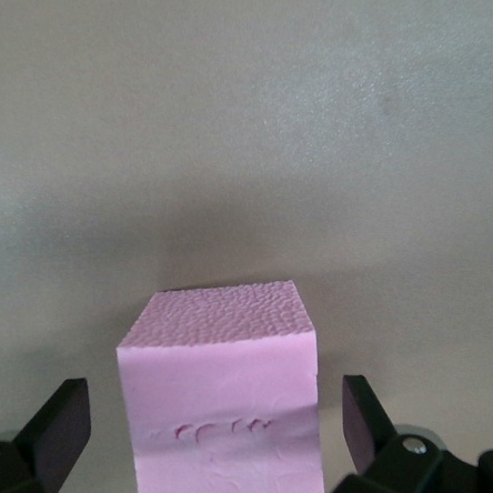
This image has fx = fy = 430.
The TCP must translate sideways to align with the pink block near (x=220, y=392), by 0.3 centimeters right.
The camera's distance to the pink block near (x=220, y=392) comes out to 12.9 centimeters.
